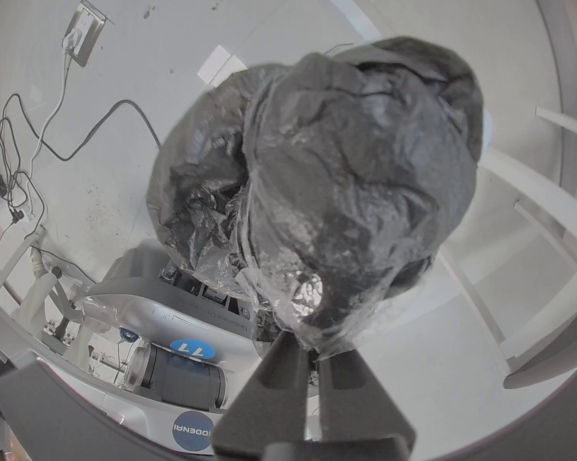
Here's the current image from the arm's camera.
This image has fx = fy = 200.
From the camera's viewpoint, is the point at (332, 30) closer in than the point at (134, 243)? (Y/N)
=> Y.
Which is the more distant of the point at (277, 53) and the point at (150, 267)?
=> The point at (150, 267).
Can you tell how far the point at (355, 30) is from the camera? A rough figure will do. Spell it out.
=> Twenty-one centimetres.
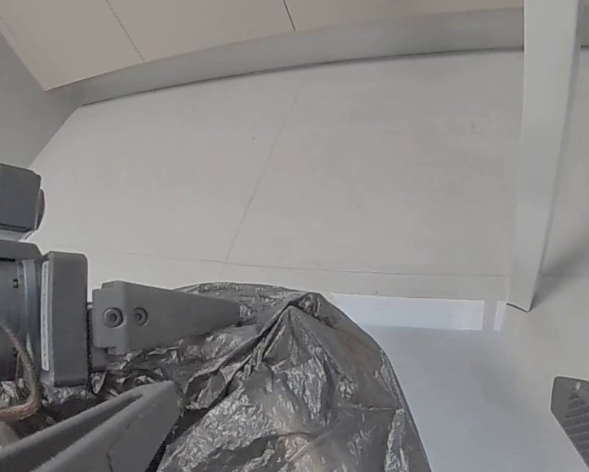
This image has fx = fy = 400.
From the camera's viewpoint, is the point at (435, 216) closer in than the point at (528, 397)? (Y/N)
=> N.
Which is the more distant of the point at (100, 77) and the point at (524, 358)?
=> The point at (100, 77).
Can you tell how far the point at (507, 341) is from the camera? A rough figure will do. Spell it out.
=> Thirty-five centimetres.
